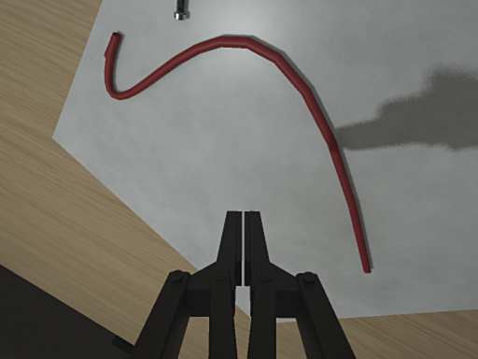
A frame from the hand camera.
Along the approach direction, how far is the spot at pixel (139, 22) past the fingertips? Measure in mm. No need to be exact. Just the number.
104
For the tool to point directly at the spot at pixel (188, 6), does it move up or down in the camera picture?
up
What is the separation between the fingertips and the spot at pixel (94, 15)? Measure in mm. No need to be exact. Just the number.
195
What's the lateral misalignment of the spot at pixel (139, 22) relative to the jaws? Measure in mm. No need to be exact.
left: 76
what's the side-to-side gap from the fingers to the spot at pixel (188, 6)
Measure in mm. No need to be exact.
left: 37
